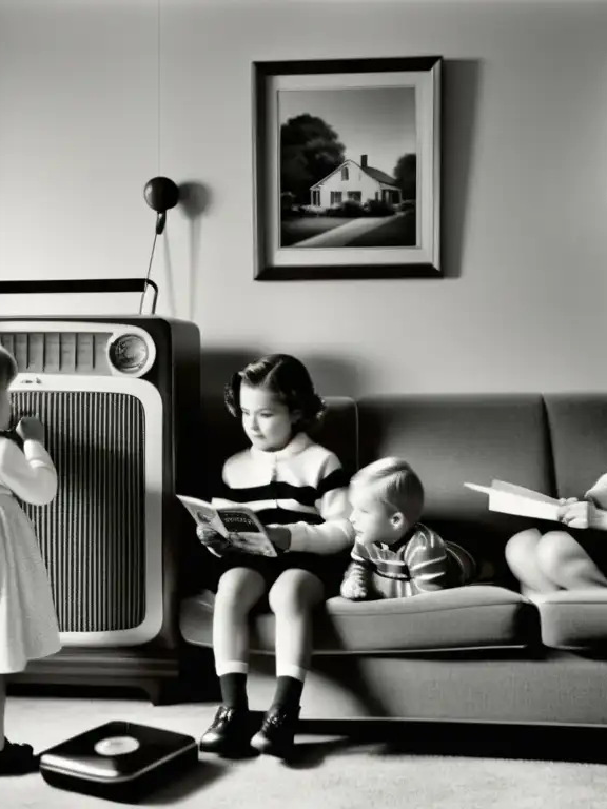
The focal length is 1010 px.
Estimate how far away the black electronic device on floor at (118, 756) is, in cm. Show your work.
Endpoints: (45, 750), (183, 772)
Real span ~ 24.1 cm
Apparent span = sqrt((183 - 45)**2 + (772 - 750)**2) = 140 px
Distance from the camera = focal length * real span / apparent span = 1010 * 24.1 / 140 = 173.9 cm
